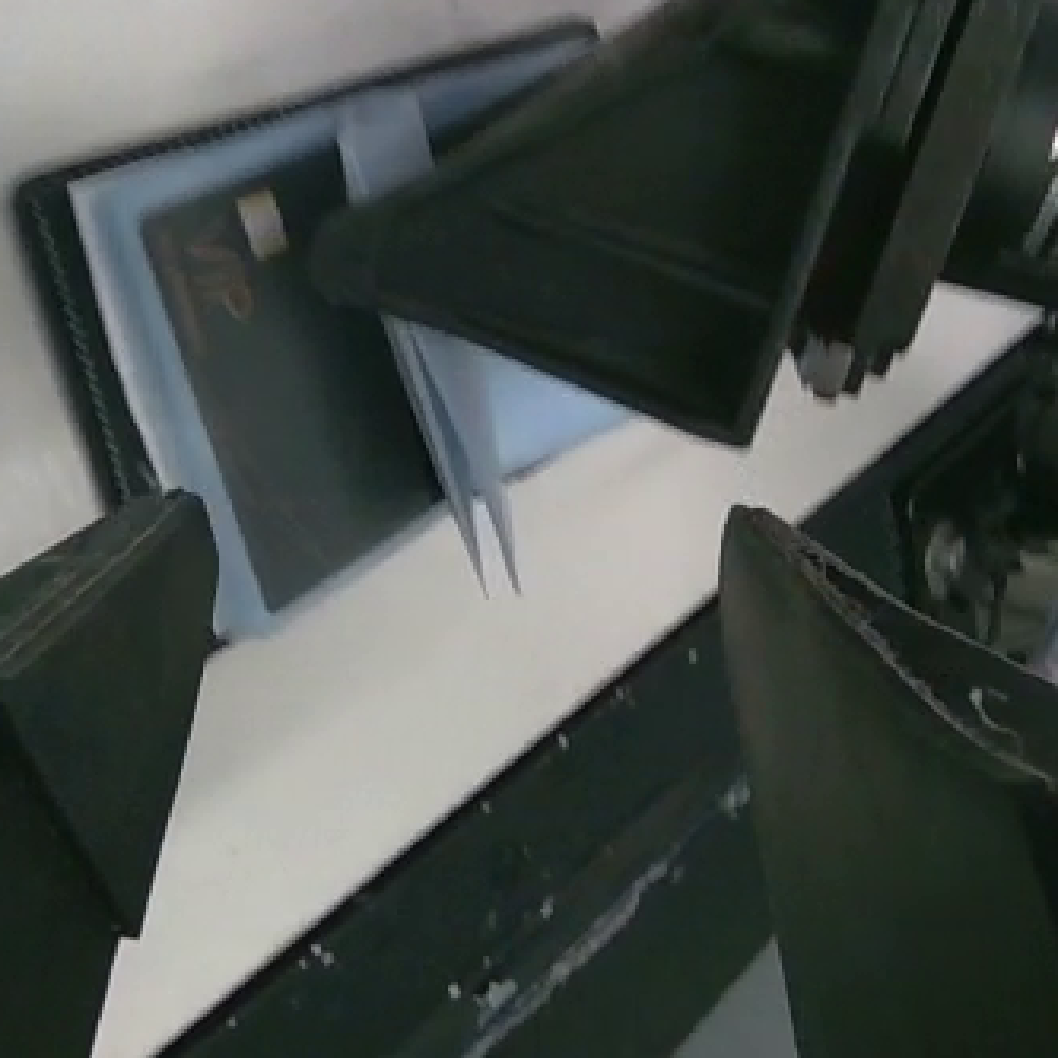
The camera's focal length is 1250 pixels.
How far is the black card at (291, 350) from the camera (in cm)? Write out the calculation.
Real size ≈ 8.1 cm
Opposite edges: (238, 190), (360, 558)
Size in pixels = √((360 − 238)² + (558 − 190)²) = 388 px
Distance from the camera = focal length × real size ÷ size in pixels = 1250 × 8.1 ÷ 388 = 26.1 cm
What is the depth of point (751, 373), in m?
0.198
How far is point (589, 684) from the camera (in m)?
0.347
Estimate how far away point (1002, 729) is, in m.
0.080
